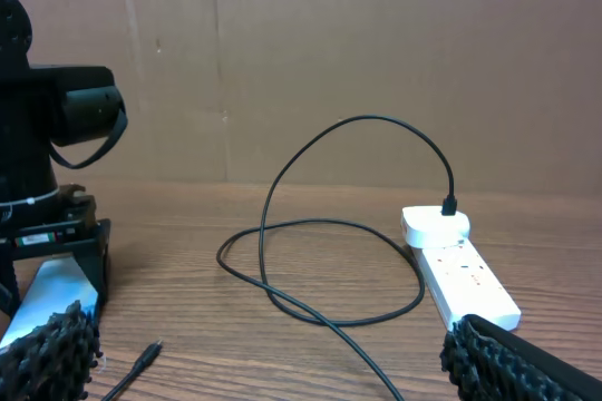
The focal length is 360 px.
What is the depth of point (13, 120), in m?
0.27
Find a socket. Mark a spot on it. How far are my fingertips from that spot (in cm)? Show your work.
Where the fingertips would meet: at (280, 331), depth ≈ 9.5 cm
Socket: at (463, 273), depth ≈ 35.9 cm
Ahead = object depth - fingertip depth = 35.9 - 9.5 = 26.4 cm
Right of the fingertips ≈ 18.2 cm
Down from the fingertips ≈ 4.0 cm
Total distance = sqrt(ahead^2 + right^2 + down^2) = sqrt(26.4^2 + 18.2^2 + 4.0^2) = 32.3 cm
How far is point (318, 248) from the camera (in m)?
0.45
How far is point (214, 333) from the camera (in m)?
0.33
